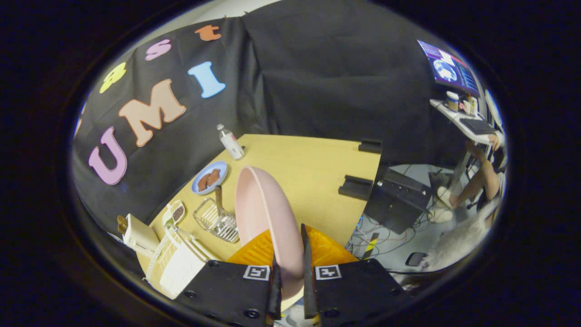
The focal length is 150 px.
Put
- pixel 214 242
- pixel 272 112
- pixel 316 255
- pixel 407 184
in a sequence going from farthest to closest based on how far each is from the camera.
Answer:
pixel 272 112
pixel 407 184
pixel 214 242
pixel 316 255

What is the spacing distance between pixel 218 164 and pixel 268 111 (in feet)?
2.461

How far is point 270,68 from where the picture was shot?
36.39 inches

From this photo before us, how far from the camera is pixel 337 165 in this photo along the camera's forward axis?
0.449m

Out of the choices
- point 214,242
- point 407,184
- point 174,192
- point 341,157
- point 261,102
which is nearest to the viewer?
point 214,242

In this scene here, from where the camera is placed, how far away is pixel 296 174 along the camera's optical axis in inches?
18.63

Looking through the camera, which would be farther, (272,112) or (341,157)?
(272,112)

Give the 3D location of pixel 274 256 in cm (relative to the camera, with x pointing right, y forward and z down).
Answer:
(-1.3, 8.2, 6.6)

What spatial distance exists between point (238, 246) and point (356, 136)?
107.5 centimetres

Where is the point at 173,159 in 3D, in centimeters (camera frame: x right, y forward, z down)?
(-74.3, 68.8, -7.1)

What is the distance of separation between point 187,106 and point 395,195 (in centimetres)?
127.5

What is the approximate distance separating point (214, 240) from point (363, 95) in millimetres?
1130

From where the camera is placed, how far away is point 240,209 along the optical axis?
251 millimetres

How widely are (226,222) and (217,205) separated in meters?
0.059

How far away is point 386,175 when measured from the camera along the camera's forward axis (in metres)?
0.636

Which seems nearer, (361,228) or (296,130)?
(361,228)

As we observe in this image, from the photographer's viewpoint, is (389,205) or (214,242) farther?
(389,205)

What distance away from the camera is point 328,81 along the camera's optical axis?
813mm

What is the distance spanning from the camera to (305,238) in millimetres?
105

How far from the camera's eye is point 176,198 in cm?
60.7

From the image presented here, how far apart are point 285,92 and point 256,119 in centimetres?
34.4

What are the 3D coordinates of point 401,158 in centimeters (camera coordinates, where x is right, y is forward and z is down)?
(84.1, 94.7, -9.9)

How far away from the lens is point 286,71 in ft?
2.925
